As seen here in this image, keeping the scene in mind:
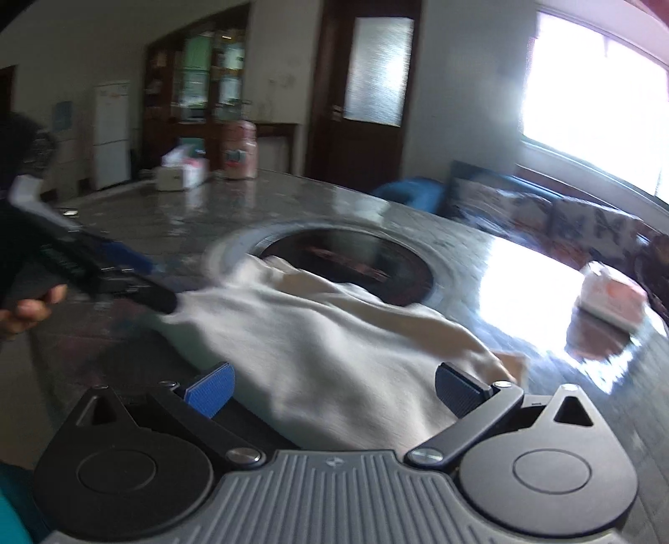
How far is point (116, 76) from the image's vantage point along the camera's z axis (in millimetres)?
2654

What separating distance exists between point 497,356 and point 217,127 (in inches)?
86.48

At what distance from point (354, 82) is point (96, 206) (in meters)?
2.479

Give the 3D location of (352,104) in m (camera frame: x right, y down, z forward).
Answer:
(0.153, -1.617, 2.362)

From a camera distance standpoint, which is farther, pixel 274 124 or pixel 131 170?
pixel 131 170

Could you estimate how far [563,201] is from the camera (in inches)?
55.35

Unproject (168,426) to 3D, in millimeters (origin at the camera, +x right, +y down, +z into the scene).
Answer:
(-42, 34, 65)

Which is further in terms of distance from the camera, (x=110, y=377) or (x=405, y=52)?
(x=405, y=52)

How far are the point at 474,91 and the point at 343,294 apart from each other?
2071 millimetres

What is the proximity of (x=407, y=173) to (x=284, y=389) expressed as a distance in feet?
7.072

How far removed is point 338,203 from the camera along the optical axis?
0.618 meters

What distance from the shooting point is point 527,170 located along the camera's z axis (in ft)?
6.009

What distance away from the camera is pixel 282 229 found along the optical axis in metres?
0.469

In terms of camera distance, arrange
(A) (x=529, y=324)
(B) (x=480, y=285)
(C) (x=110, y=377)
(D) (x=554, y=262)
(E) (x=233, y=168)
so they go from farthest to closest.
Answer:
(E) (x=233, y=168) > (D) (x=554, y=262) > (B) (x=480, y=285) > (A) (x=529, y=324) > (C) (x=110, y=377)

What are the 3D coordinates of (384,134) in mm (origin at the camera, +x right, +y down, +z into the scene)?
(396, -1223, 2216)

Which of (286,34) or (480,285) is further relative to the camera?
(286,34)

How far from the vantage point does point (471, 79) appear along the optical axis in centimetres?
156.1

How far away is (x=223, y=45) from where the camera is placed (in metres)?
2.407

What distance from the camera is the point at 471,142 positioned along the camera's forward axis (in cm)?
174.5

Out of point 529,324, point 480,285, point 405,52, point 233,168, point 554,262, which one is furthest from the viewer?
point 405,52

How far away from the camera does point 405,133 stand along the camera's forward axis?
6.420 feet

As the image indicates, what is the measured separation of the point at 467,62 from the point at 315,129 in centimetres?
137.4

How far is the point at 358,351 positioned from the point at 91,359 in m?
0.215
